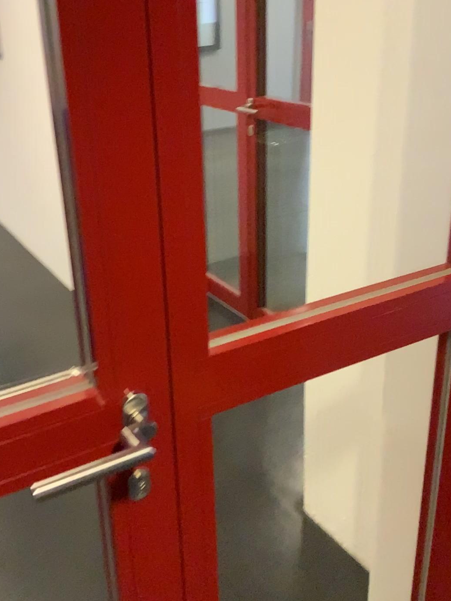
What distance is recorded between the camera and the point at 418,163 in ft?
4.50

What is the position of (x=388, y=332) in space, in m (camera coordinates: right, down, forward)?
(0.24, 0.05, 1.05)

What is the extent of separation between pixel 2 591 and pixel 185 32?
5.76 ft

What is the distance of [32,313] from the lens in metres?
3.58

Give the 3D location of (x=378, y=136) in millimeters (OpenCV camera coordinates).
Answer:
(321, -342, 1455)

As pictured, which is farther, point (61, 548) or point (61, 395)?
point (61, 548)

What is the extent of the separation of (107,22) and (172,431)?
497mm

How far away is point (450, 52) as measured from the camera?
1.23 meters

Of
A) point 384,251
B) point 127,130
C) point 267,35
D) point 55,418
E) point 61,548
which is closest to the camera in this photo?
point 127,130

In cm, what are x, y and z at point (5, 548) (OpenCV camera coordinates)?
(-66, 75, 210)

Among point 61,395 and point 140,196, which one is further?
point 61,395

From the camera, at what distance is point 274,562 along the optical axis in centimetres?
204

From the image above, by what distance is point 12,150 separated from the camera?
413 cm

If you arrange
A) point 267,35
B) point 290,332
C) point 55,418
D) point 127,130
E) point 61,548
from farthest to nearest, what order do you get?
point 267,35 → point 61,548 → point 290,332 → point 55,418 → point 127,130

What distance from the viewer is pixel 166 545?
0.97 metres

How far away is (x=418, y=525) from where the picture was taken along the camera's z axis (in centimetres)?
146

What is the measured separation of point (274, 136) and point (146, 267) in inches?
93.8

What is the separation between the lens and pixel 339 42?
153 centimetres

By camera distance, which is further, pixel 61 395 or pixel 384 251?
pixel 384 251

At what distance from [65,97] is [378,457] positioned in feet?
4.48

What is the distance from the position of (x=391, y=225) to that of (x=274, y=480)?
3.94 ft

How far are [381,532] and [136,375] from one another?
113cm

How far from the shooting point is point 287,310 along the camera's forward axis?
3.22 feet
